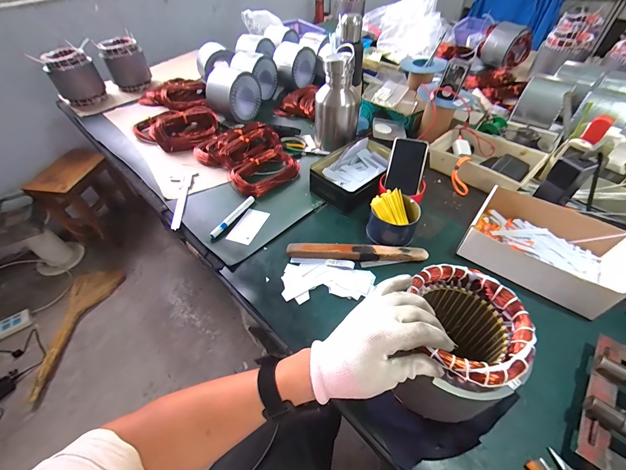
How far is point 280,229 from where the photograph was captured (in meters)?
0.656

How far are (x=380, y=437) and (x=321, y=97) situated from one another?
0.769m

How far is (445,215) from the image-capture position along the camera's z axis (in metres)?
0.692

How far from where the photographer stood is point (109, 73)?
121.4 cm

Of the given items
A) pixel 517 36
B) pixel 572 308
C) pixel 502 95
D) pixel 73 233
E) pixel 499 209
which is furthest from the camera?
pixel 73 233

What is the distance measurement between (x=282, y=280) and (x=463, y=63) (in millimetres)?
729

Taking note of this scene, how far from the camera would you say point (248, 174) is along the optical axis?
0.786 meters

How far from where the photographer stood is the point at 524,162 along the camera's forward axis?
2.516 feet

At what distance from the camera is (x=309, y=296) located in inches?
21.08

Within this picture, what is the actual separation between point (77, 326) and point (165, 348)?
49.3 cm

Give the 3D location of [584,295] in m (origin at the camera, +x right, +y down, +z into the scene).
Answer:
(0.450, 0.100, 0.477)

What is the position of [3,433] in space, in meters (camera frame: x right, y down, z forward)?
(-1.181, 0.755, 1.099)

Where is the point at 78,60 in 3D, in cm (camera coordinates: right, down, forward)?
(-85.4, -63.3, 105.0)

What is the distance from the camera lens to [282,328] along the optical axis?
49.9 cm

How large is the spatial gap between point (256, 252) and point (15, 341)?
151.5cm

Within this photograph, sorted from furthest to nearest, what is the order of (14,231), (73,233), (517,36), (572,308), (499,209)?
(73,233) > (14,231) > (517,36) > (499,209) > (572,308)

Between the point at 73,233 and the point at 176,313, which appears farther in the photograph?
the point at 73,233

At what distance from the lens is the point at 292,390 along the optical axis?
31.3 centimetres

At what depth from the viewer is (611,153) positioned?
0.667 metres

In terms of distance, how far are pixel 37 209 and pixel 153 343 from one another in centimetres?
87.7

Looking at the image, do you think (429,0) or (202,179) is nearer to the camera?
(202,179)

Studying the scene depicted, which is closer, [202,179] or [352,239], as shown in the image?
[352,239]

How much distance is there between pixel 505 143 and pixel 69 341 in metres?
1.830
